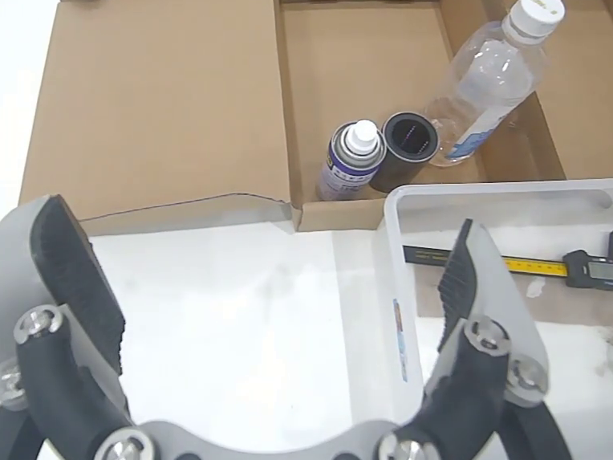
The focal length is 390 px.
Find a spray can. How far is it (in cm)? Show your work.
Location: (358, 144)
Endpoints: (327, 154), (377, 169)
Size in pixels = √((377 − 327)² + (169 − 154)²) = 52 px
Physical size ≈ 4.0 cm
Depth = focal length × physical size ÷ size in pixels = 390 × 4.0 ÷ 52 = 30.0 cm
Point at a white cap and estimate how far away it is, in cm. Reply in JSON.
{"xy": [536, 14], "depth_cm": 23.5}
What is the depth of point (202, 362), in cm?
33.3
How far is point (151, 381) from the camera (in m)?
0.327
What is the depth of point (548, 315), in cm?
34.7
